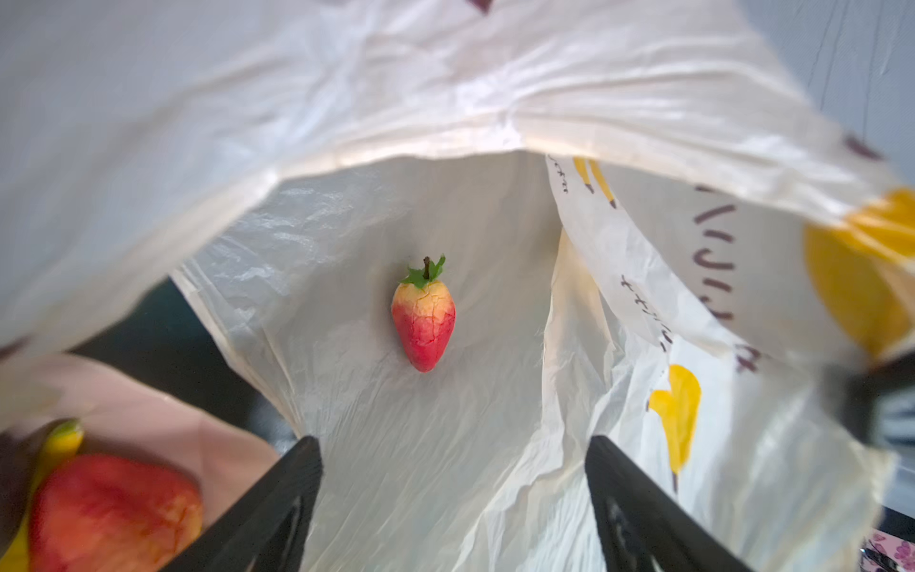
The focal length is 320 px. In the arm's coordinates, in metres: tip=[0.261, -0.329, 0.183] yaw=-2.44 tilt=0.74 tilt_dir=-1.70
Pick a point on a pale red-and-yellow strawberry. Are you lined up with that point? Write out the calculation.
Pale red-and-yellow strawberry: pixel (424, 304)
Spot straight below the gripper: (320, 357)
Offset right in the image ≈ 0.064 m
Offset up in the image ≈ 0.035 m
Image right, in the arm's axes = (cos(yaw), sin(yaw)) = (cos(-2.44), sin(-2.44)) = (-0.764, -0.645)
Image up, in the arm's axes = (-sin(yaw), cos(yaw)) = (0.645, -0.764)
Move = offset right × image right + offset up × image up = 0.064 × (-0.764, -0.645) + 0.035 × (0.645, -0.764) = (-0.026, -0.068) m
Goal = tip + move = (0.261, -0.329) + (-0.026, -0.068) = (0.235, -0.397) m
Distance to move = √((-0.026)² + (-0.068)²) = 0.073 m
Lined up (within 0.02 m)? 0.073 ≥ 0.02, so no
